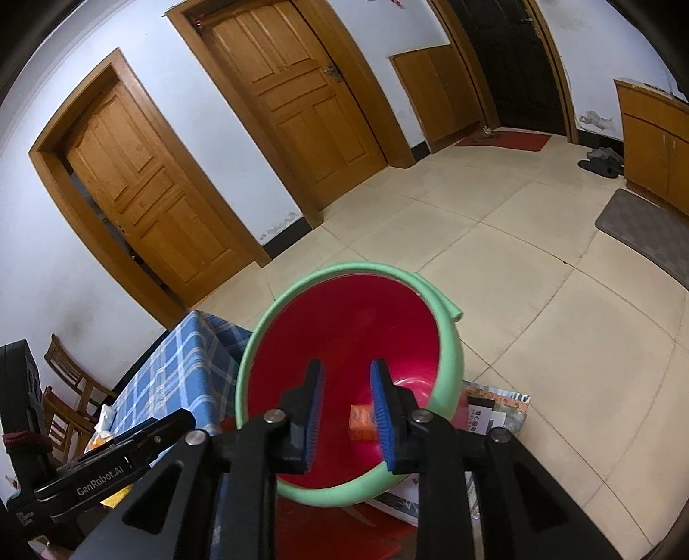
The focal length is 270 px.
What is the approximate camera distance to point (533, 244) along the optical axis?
0.830 meters

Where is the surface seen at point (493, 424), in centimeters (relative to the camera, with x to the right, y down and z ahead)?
(22.2, 18.7, 32.0)

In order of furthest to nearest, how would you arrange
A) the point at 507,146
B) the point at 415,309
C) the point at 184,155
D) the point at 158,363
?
the point at 507,146, the point at 184,155, the point at 158,363, the point at 415,309

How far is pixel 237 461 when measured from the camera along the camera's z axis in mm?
59

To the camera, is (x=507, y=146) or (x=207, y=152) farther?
(x=507, y=146)

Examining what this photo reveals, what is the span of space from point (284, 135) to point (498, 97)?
189.7 cm

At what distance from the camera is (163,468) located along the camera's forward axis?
0.052m

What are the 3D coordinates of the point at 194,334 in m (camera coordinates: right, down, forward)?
(-0.234, 0.054, 0.362)

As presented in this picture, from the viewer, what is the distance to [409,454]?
0.069 metres

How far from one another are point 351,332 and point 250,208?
1.492m

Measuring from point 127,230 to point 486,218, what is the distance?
239.0 centimetres

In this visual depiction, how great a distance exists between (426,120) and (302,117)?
38.25 inches

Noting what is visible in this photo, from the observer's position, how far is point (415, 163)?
72.80 inches

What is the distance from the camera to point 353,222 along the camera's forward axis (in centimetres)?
160.0

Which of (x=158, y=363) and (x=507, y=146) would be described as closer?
(x=158, y=363)

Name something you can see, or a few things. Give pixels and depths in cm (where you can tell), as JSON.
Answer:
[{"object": "orange packet", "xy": [361, 422], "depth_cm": 38.0}, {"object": "grey mat", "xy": [642, 228]}]

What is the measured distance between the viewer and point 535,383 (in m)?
0.542

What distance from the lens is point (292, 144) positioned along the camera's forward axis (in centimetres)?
164.4
